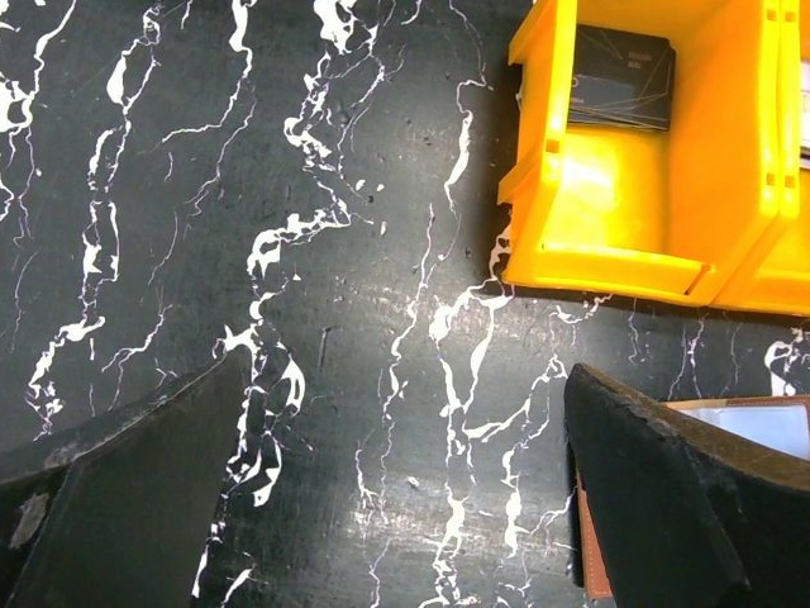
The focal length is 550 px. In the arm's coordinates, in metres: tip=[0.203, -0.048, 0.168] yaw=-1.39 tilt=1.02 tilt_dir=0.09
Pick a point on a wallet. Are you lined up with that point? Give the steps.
Wallet: pixel (773, 421)
Going straight down, the gripper lands at: (361, 379)
Gap right in the picture ≈ 0.244 m
Gap up in the picture ≈ -0.025 m
Picture right, in the arm's axes = (cos(yaw), sin(yaw)) = (cos(-1.39), sin(-1.39)) = (0.180, -0.984)
Picture up, in the arm's axes = (-sin(yaw), cos(yaw)) = (0.984, 0.180)
Move = gap right × picture right + gap up × picture up = 0.244 × (0.180, -0.984) + (-0.025) × (0.984, 0.180) = (0.019, -0.245) m
Goal = tip + move = (0.203, -0.048) + (0.019, -0.245) = (0.222, -0.293) m
Length of the move = √(0.019² + (-0.245)²) = 0.246 m
Lined up (within 0.02 m)? 0.246 ≥ 0.02, so no
